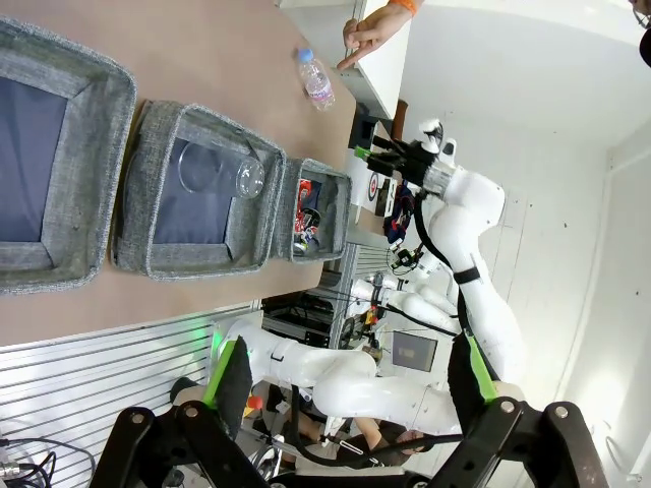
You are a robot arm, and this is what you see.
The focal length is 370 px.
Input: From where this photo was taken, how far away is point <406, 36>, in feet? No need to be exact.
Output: Roughly 5 ft from the viewpoint.
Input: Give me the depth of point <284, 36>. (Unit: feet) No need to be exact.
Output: That's 2 ft.
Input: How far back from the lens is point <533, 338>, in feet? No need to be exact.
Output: Close to 10 ft.
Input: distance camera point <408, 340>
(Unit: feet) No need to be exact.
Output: Approximately 9 ft.
